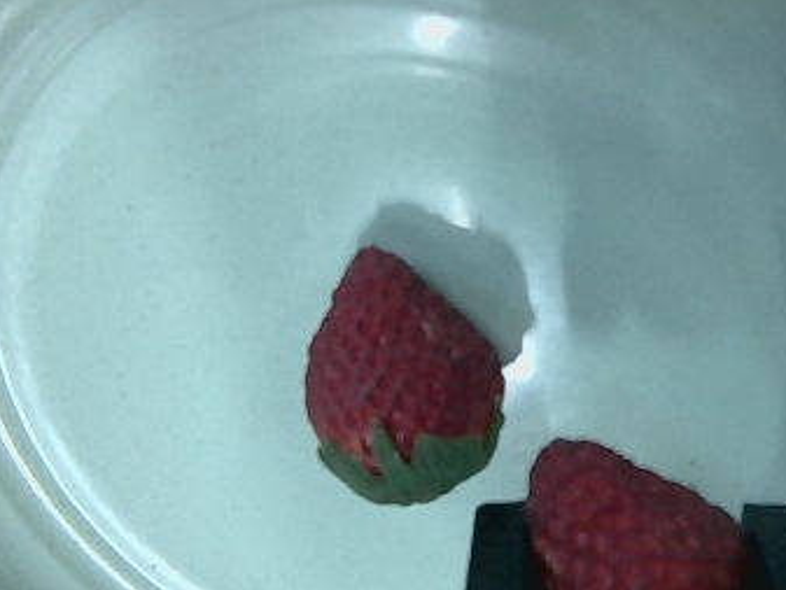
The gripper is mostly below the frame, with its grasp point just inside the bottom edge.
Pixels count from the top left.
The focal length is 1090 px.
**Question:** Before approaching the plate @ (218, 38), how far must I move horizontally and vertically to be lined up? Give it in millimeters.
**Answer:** Left by 63 mm, up by 76 mm

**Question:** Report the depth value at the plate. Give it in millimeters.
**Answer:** 162 mm

